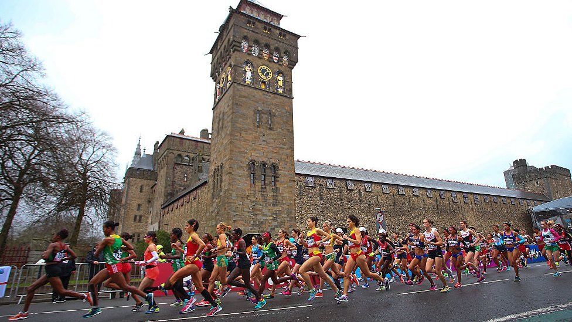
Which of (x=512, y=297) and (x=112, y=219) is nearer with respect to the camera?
(x=512, y=297)

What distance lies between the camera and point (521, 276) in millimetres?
12539

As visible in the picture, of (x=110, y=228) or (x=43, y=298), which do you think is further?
(x=43, y=298)

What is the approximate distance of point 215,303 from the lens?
23.7 ft

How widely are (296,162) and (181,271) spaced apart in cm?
2818

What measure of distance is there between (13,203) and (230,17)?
2025 cm

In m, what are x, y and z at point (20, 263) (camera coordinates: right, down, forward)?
(-14.62, 5.66, 18.36)

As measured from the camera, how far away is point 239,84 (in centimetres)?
2636

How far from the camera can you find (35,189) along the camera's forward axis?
1800 cm

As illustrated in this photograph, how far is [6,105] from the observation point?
609 inches

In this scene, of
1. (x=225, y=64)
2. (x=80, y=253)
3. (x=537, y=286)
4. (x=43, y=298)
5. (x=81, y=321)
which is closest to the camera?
(x=81, y=321)

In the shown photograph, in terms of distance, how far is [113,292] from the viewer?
456 inches

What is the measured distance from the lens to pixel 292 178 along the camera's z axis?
1043 inches

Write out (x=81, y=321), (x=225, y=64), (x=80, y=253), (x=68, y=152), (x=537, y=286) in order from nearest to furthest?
(x=81, y=321) → (x=537, y=286) → (x=68, y=152) → (x=80, y=253) → (x=225, y=64)

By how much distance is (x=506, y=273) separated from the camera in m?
14.4

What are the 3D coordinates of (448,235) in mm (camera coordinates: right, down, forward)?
(5625, 2574, 11516)

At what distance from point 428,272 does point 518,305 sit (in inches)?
131

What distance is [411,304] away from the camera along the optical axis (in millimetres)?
7395

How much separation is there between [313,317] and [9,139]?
17265mm

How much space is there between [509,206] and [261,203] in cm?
4198

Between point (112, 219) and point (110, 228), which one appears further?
point (112, 219)

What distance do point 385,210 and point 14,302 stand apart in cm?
3199

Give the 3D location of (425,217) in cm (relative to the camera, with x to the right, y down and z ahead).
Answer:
(1610, 651, 3850)
